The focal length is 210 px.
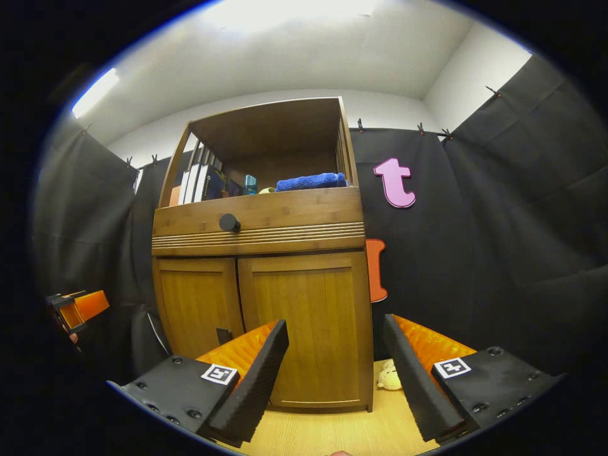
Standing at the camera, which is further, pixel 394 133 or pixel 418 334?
pixel 394 133

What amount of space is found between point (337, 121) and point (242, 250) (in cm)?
62.6

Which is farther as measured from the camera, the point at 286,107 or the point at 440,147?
the point at 440,147

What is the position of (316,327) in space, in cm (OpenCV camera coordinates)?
(2.1, 24.6, 39.2)

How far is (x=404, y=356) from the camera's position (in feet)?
0.267

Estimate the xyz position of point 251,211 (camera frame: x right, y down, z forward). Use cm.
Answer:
(-12.1, -4.4, 45.7)

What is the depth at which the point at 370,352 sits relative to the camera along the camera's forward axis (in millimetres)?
361

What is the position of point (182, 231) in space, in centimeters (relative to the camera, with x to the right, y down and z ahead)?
(-31.8, 0.8, 46.2)

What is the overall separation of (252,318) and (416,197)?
911mm

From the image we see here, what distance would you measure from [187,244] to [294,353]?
1.282 ft

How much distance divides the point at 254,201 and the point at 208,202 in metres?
0.129

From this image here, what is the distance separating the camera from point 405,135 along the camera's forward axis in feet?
3.237

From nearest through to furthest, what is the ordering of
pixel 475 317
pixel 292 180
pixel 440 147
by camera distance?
pixel 292 180, pixel 475 317, pixel 440 147

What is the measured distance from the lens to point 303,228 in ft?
1.429

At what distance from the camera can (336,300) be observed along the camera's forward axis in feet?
1.312

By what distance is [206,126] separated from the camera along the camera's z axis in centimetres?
65.0

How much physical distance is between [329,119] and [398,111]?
67.99 inches

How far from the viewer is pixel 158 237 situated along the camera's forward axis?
1.525 ft

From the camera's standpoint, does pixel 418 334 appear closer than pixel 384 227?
Yes

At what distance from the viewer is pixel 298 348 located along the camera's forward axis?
0.387 metres

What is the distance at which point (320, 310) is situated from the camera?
15.73 inches

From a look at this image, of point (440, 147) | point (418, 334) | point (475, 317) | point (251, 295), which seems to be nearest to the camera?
point (418, 334)

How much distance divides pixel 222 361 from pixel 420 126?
4.785ft
